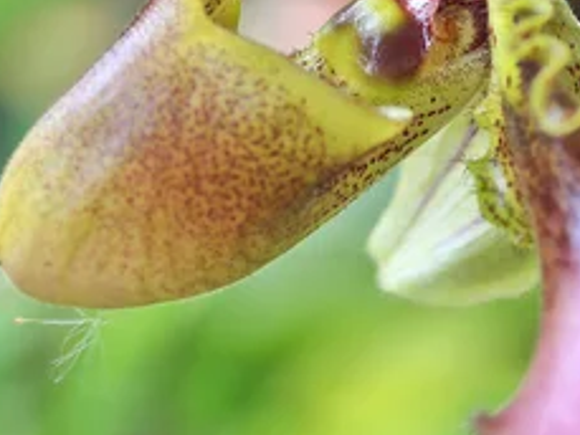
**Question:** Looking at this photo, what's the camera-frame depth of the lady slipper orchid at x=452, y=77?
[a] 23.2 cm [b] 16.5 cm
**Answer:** a

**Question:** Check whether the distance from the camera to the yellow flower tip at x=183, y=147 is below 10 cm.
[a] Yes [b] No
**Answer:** b

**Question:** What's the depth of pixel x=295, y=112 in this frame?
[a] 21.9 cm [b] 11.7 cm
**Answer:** a

